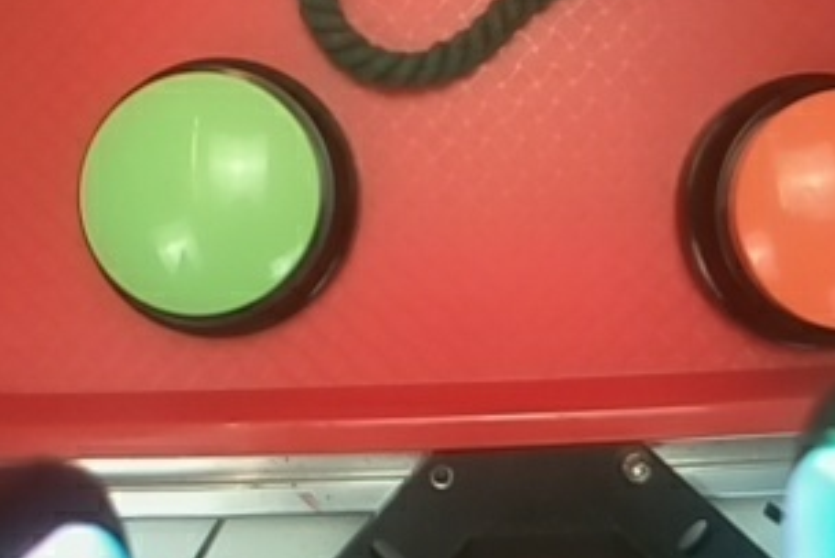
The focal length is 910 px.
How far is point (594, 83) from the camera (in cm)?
30.2
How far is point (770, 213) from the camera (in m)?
0.26
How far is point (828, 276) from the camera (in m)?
0.26
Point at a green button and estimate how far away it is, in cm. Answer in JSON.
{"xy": [207, 196], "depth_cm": 25.8}
